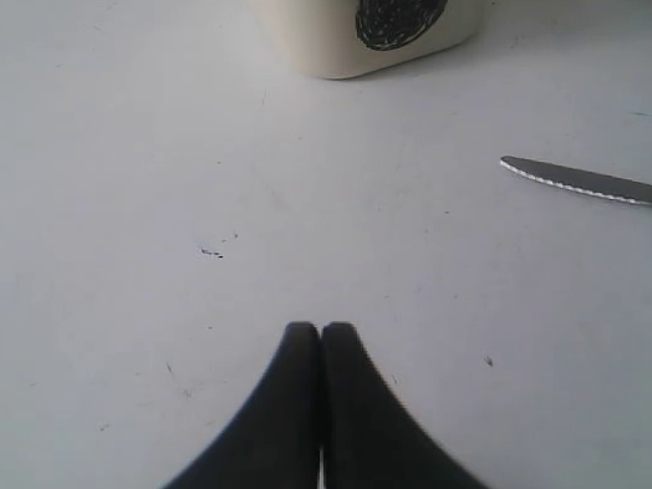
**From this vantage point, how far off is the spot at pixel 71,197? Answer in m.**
0.356 meters

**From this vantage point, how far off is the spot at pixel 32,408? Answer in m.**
0.257 meters

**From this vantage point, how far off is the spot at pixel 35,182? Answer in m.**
0.369 meters

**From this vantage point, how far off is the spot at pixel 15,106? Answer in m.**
0.434 meters

